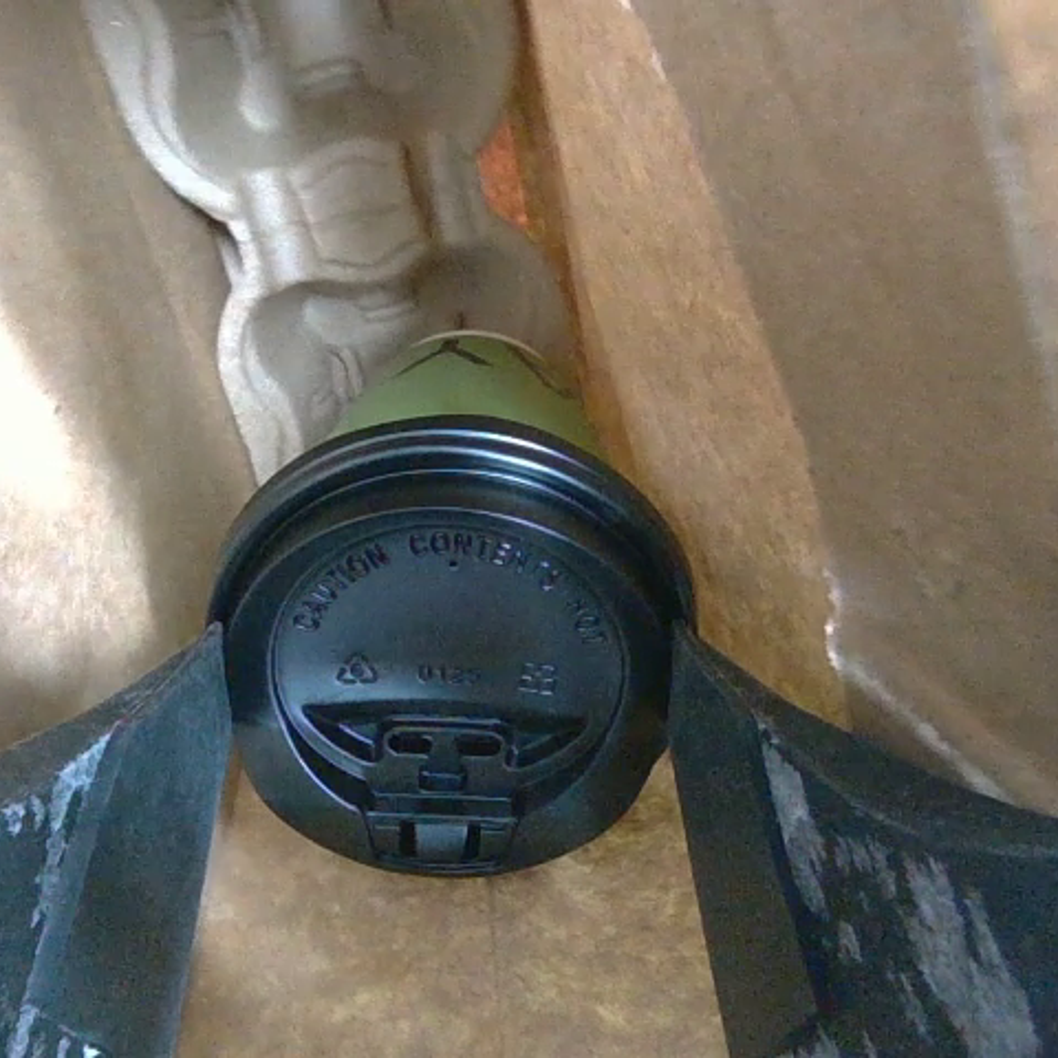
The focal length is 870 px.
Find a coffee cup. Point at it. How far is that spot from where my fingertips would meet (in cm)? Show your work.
Where the fingertips would meet: pixel (451, 648), depth ~ 14.9 cm
Coffee cup: pixel (455, 640), depth ~ 13.4 cm
Ahead = object depth - fingertip depth = 13.4 - 14.9 = -1.5 cm
Right of the fingertips ~ 0.1 cm
Down from the fingertips ~ -0.3 cm
Straight-line distance = sqrt(ahead**2 + right**2 + down**2) = sqrt((-1.5)**2 + 0.1**2 + (-0.3)**2) = 1.5 cm
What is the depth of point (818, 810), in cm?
7.8
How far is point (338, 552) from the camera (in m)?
0.130
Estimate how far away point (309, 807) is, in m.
0.141
